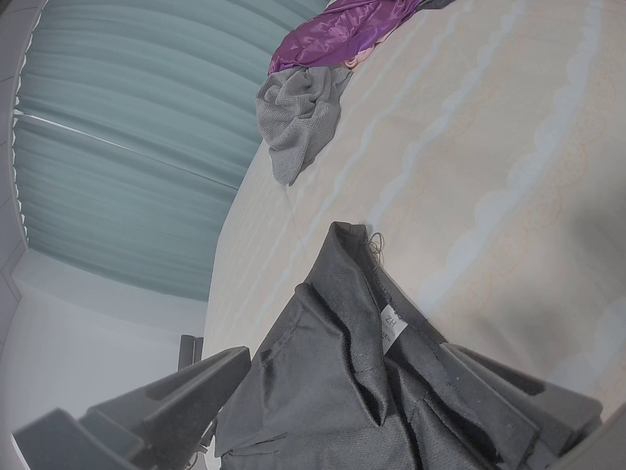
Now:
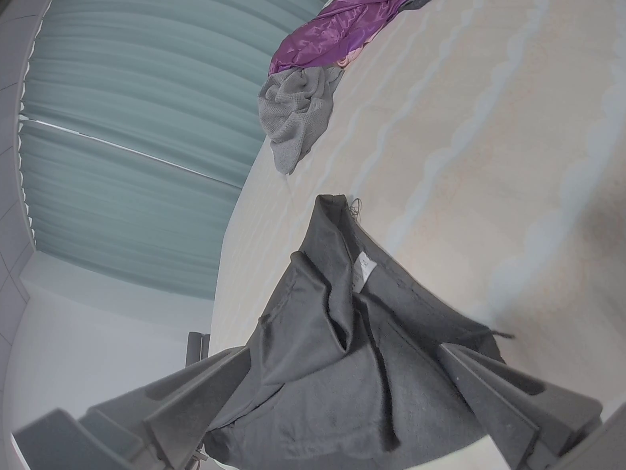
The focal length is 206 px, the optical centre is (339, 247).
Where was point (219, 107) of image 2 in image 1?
[216, 107]
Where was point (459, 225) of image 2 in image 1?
[519, 297]
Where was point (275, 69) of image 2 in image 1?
[276, 68]
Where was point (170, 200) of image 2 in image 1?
[163, 202]
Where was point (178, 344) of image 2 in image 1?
[173, 347]
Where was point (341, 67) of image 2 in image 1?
[349, 68]
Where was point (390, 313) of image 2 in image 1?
[426, 389]
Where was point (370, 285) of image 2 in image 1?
[401, 349]
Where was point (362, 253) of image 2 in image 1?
[388, 306]
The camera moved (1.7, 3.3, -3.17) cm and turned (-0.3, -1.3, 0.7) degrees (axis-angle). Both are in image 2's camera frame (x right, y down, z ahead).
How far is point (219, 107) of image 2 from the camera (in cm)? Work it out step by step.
Match in image 1: (216, 107)
Lens distortion: too large to triangulate
Estimated depth: about 113.9 cm
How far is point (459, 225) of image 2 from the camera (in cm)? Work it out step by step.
Match in image 1: (519, 297)
Lens distortion: too large to triangulate
Estimated depth: about 10.4 cm
